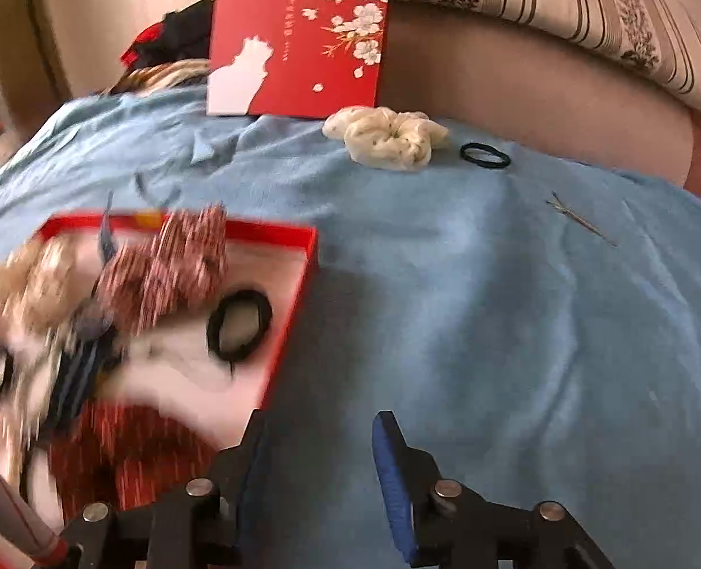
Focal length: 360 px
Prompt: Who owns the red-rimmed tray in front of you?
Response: I can't tell from the photo who owns it.

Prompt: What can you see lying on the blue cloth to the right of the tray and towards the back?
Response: I can see a cream scrunchie, a black hair tie, a thin pin-like item and a red card or box with a white shape on it.

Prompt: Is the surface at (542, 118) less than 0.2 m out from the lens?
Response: No

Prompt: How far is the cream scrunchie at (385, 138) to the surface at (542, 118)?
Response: The segment joining the cream scrunchie at (385, 138) and the surface at (542, 118) has a length of 0.286 m.

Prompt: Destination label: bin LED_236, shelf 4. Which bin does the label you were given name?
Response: The label names bin LED_236.

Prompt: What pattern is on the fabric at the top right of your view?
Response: It has dark stripes and a dark floral-looking motif on a beige background.

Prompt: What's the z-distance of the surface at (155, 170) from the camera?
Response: As far as I can tell, the surface at (155, 170) is 0.329 m from the camera.

